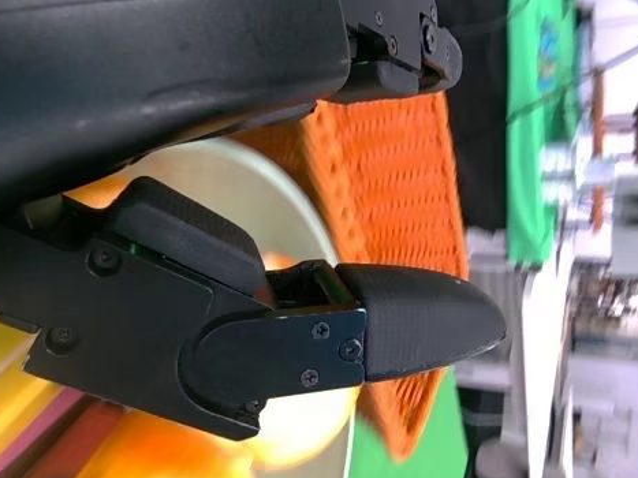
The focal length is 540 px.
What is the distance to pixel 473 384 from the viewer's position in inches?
51.53

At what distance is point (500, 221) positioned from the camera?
93.3 cm

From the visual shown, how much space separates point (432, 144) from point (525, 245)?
2.003 ft

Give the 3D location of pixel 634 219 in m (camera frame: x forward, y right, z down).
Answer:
(1.317, 0.817, -0.051)

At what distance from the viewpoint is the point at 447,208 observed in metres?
0.411

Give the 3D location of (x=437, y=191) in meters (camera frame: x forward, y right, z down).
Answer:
(0.405, 0.091, -0.036)

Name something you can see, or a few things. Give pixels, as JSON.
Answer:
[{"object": "bowl", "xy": [272, 190]}]

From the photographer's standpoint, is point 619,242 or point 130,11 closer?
point 130,11

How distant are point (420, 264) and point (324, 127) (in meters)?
0.236

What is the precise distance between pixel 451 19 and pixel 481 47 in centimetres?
6.2

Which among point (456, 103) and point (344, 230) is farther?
point (456, 103)

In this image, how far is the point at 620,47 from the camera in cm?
176.2

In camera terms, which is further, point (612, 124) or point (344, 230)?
point (612, 124)

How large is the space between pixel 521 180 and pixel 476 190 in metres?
0.080

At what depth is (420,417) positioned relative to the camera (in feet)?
1.119

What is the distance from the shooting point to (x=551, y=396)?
140.5cm

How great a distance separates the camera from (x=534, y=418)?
1.211m

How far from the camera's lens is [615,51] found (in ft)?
5.835
